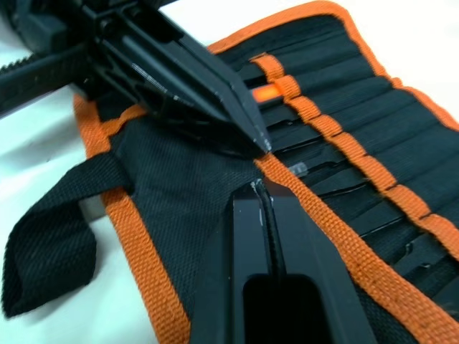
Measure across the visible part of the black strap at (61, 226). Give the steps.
Actual span ~ 5.3 cm
Edges: (31, 310), (85, 161)
Span in pixels = sqrt((85 - 31)**2 + (310 - 161)**2) = 158 px
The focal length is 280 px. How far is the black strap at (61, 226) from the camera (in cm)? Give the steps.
Depth = focal length * actual span / span in pixels = 280 * 5.3 / 158 = 9.4 cm
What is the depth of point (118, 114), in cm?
12.8
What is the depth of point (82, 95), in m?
0.129
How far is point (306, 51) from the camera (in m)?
0.154
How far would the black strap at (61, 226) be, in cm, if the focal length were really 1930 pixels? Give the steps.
Depth = focal length * actual span / span in pixels = 1930 * 5.3 / 158 = 64.7 cm
